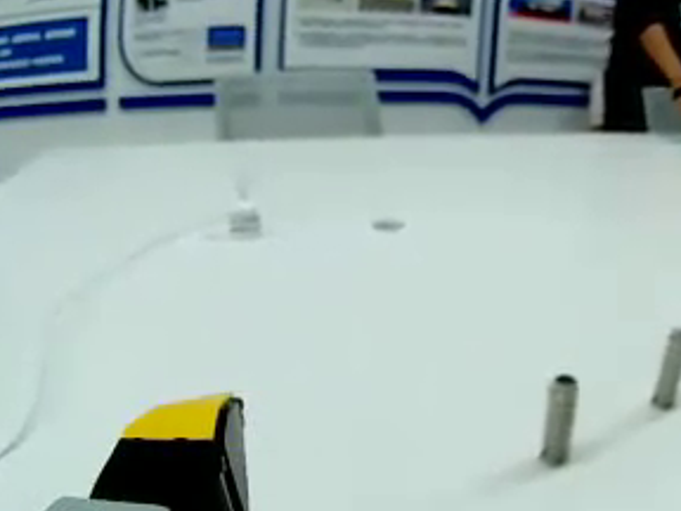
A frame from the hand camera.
Point column 665, row 171 sits 83 centimeters from the camera.
The camera depth at point column 133, row 282 is 48 centimeters.
Measured point to point, point column 410, row 154 and point column 665, row 171 are 52 centimeters apart.
Point column 410, row 154 appears at a camera distance of 98 centimeters.
Point column 152, row 171 and point column 133, row 282 are 44 centimeters apart.
